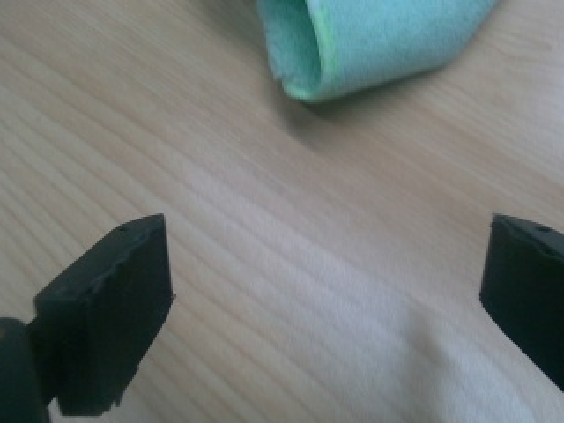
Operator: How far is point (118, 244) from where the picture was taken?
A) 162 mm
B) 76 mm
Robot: B) 76 mm
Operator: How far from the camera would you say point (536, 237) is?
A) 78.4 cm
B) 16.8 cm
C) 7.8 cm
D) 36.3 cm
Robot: C) 7.8 cm
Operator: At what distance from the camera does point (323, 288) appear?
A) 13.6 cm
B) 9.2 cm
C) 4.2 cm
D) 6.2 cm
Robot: A) 13.6 cm
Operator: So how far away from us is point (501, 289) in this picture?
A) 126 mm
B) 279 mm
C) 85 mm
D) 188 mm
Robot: C) 85 mm
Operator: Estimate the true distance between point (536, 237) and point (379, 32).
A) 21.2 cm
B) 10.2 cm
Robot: B) 10.2 cm
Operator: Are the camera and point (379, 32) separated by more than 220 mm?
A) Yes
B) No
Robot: B) No
